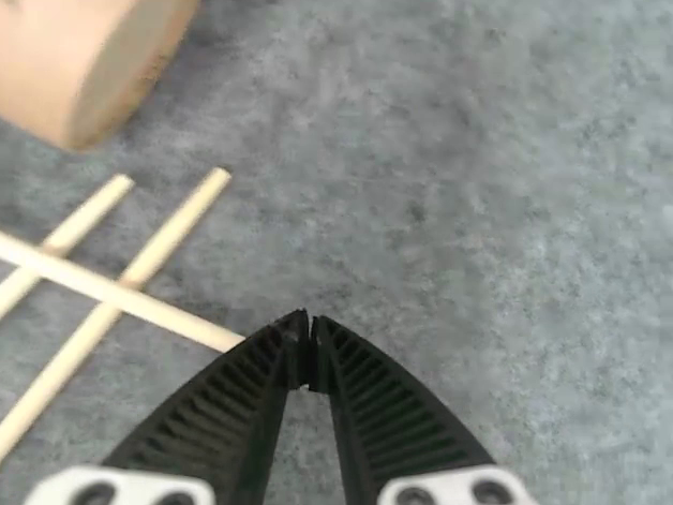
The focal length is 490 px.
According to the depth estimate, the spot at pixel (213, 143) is 0.14 meters from the camera.
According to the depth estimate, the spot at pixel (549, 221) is 0.16 meters from the camera.
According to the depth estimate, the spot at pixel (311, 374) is 0.12 meters from the camera.
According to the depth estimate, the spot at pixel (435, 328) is 0.15 meters from the camera.
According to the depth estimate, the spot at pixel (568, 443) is 0.16 meters from the camera.
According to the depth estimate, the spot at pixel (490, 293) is 0.15 meters from the camera.
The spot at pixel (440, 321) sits 0.15 meters from the camera.
